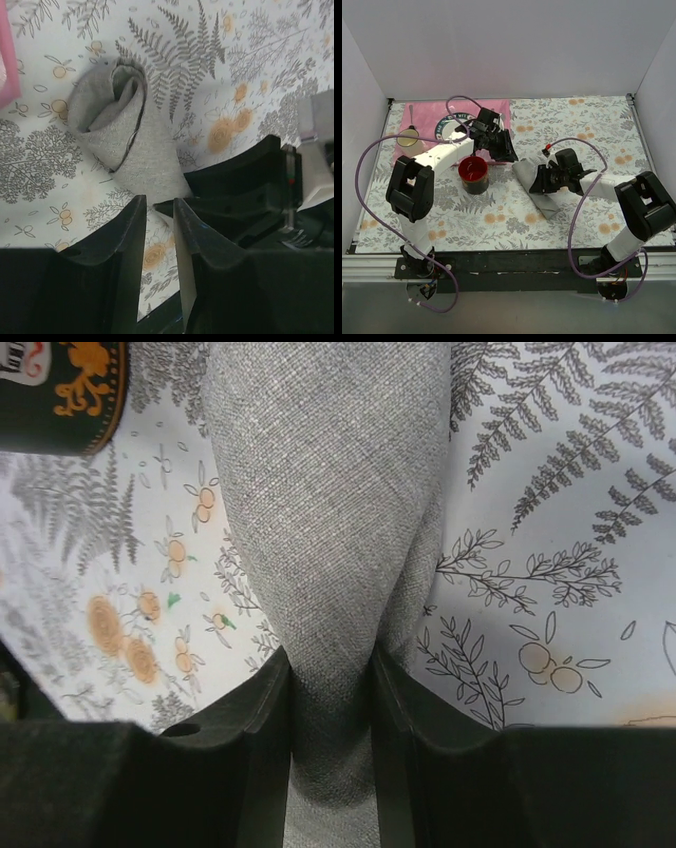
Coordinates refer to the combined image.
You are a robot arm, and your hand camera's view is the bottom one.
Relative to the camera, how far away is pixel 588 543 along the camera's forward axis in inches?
4.40

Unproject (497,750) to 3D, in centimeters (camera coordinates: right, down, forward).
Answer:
(1.4, 1.3, 3.6)

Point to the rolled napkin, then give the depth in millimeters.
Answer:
[327,500], 104 millimeters

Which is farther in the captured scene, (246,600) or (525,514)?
(246,600)

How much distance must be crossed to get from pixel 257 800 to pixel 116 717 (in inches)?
10.13

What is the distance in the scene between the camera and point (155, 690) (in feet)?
0.811

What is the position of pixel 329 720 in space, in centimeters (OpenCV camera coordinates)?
(-0.3, 3.6, 12.4)

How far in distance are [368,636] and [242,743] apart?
6.3 cm

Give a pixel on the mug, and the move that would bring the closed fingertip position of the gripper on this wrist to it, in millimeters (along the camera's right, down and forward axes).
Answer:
(63, 389), offset (-121, -113, 34)

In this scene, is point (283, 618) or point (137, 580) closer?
point (283, 618)

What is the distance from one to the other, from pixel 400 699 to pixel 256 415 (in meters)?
0.077

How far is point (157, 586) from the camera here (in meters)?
0.225

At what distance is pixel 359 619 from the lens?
115mm

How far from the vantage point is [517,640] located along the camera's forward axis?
0.416 ft

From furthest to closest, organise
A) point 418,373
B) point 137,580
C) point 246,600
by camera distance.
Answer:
1. point 137,580
2. point 246,600
3. point 418,373

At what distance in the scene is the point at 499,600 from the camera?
0.127 m

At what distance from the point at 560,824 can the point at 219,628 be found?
188mm

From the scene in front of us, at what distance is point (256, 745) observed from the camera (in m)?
0.069

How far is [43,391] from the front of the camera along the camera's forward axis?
179 mm
